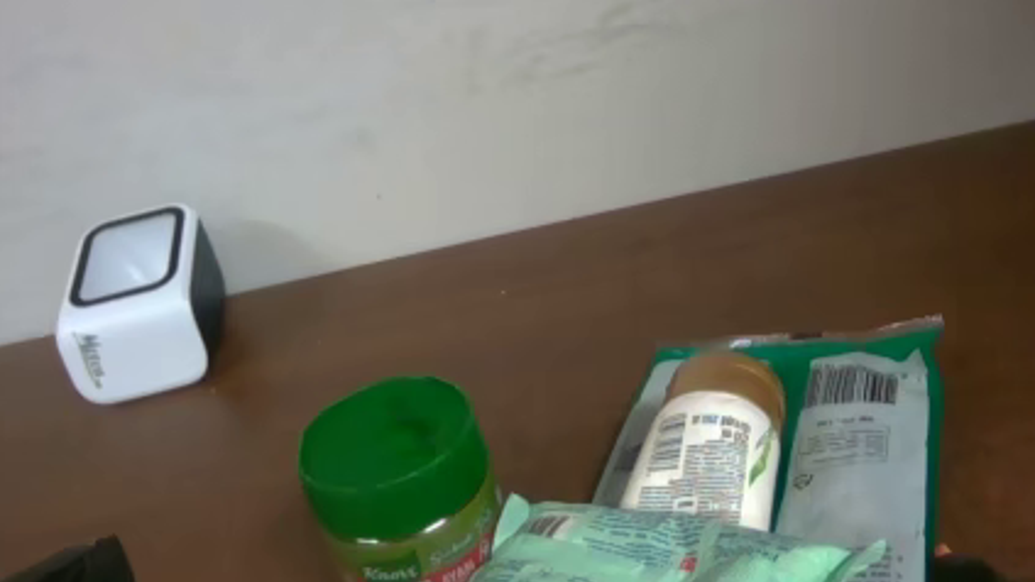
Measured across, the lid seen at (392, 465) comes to 62 mm.
